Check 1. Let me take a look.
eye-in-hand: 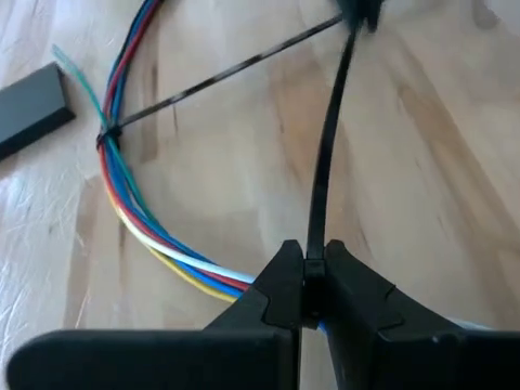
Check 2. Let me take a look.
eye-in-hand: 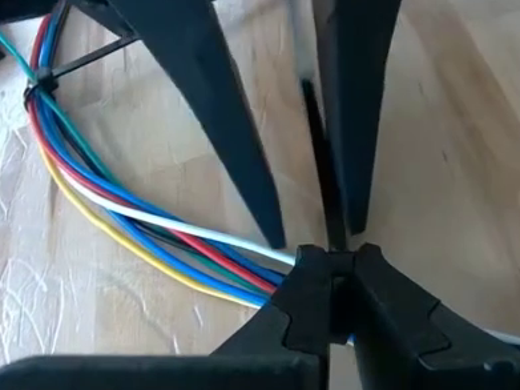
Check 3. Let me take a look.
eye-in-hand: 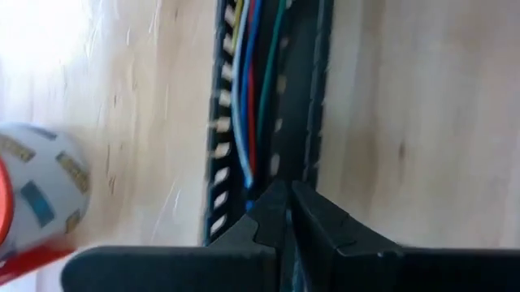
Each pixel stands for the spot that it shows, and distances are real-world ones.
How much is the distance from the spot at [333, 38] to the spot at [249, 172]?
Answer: Looks like 96 mm.
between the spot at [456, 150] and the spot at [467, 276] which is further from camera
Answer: The spot at [456, 150] lies farther out.
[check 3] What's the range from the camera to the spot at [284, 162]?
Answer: Roughly 164 mm.
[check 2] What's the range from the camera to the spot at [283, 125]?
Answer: About 145 mm.
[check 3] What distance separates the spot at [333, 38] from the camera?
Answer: Depth: 158 mm.
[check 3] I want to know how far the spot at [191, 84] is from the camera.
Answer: The depth is 178 mm.
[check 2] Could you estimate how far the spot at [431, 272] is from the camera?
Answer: 110 mm from the camera.
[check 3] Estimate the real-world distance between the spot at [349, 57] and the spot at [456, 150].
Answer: They're about 82 mm apart.
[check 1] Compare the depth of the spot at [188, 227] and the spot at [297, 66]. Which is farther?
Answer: The spot at [297, 66], I'd say.
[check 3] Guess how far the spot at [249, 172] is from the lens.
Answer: Around 162 mm.
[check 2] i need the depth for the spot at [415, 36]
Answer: Somewhere near 144 mm.
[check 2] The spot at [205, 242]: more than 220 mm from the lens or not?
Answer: No.
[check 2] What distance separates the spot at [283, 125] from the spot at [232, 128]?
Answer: Roughly 46 mm in a straight line.
